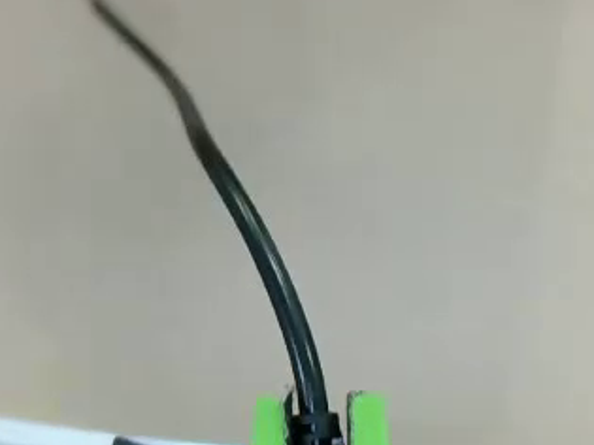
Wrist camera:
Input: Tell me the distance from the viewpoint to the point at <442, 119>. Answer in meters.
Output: 0.459 meters.
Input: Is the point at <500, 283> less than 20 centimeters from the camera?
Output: No.
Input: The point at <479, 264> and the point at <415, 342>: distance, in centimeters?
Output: 6.7 centimeters.
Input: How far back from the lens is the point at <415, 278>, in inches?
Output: 17.4 inches.
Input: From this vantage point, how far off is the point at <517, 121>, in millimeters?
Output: 454 millimeters.
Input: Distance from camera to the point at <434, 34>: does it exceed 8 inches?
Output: Yes.
